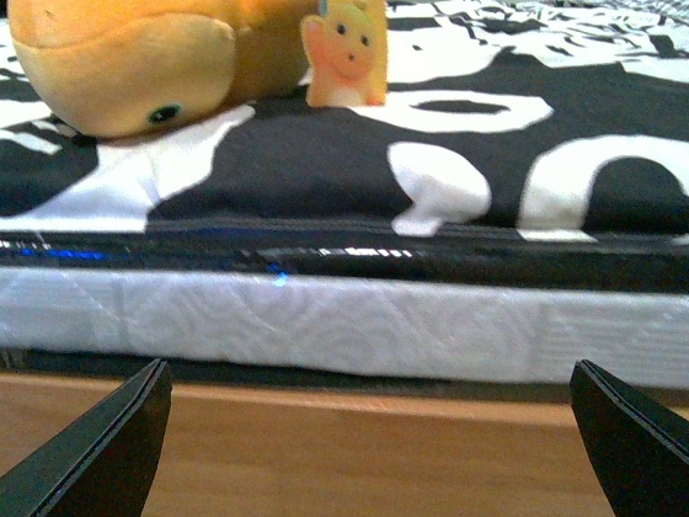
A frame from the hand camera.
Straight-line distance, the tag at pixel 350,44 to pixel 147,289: 16 cm.
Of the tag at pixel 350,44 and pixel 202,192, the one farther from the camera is the tag at pixel 350,44.
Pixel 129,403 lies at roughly 8 cm from the camera.
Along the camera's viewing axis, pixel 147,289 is 21 cm out.
